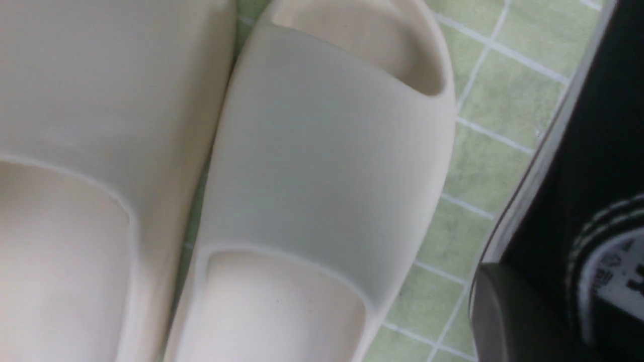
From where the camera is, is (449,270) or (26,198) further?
(449,270)

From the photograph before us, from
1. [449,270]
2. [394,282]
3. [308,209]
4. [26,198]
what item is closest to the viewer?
[308,209]

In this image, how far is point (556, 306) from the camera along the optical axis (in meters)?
0.091

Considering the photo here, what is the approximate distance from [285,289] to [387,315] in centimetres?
6.4

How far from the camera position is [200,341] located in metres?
0.232

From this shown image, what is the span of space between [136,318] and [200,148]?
81 mm

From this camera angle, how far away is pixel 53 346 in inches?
9.24

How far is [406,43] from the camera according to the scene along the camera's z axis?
0.214 meters

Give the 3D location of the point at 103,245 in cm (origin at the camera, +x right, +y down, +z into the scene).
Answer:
(-11.3, 2.8, 22.9)

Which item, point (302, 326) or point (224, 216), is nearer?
point (224, 216)

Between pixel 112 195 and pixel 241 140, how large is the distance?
0.050 metres

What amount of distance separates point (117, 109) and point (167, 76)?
0.078 ft

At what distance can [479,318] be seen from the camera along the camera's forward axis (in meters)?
0.103

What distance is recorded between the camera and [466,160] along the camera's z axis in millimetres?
245

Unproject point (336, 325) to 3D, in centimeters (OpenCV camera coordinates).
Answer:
(0.3, 6.9, 23.1)

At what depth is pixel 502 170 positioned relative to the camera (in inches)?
9.72

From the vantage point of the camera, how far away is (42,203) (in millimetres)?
220

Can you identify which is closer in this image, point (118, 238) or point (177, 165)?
point (177, 165)

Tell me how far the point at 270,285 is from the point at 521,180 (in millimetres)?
145

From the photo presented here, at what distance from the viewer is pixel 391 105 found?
0.186 m

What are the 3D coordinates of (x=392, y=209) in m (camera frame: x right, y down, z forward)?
(0.024, 0.008, 0.179)

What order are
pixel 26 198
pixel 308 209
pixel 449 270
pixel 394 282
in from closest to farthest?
pixel 308 209, pixel 394 282, pixel 26 198, pixel 449 270

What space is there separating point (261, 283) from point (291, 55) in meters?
0.115
